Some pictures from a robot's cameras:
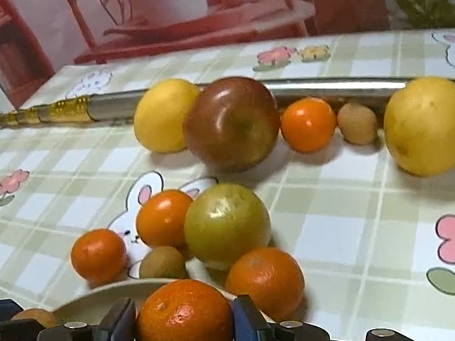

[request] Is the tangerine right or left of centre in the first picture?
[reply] right
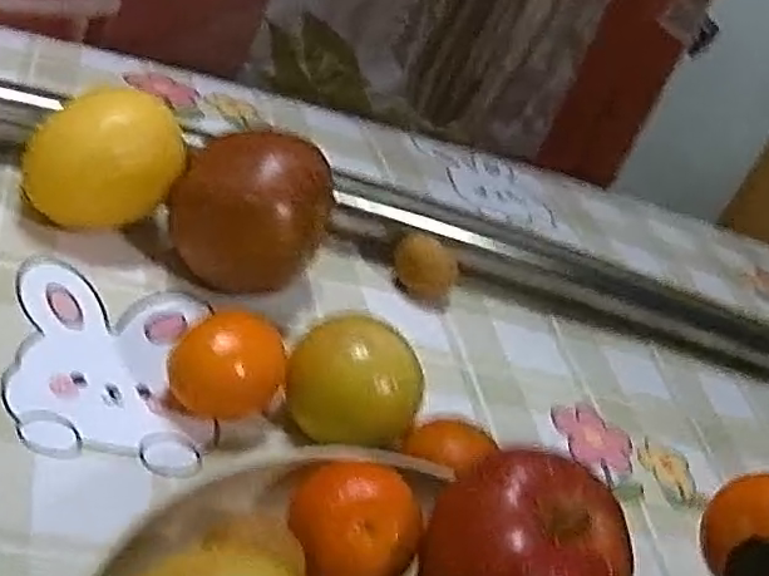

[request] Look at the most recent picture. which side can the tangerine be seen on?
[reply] left
